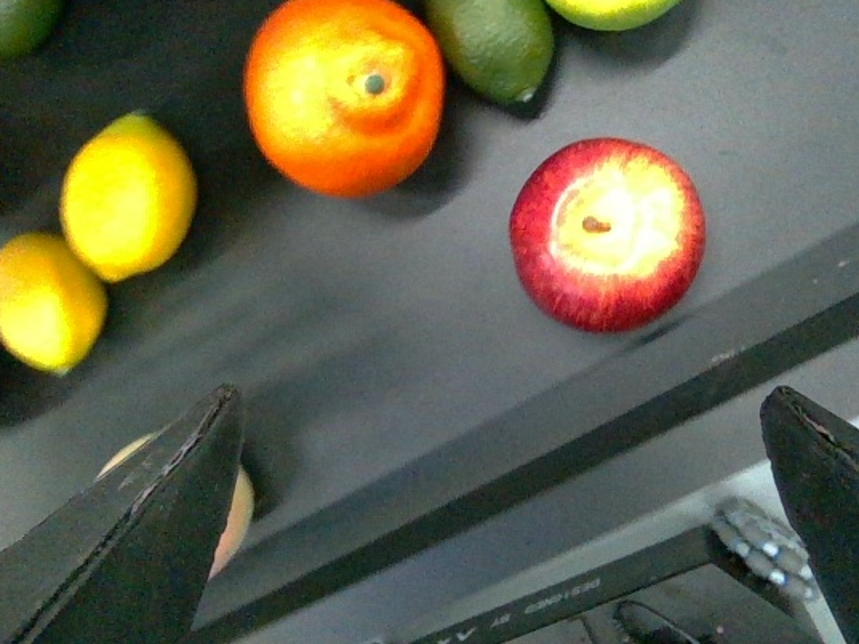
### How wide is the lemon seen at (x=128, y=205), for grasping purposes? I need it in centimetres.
8.0 cm

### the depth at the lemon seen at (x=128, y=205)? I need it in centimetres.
32.5 cm

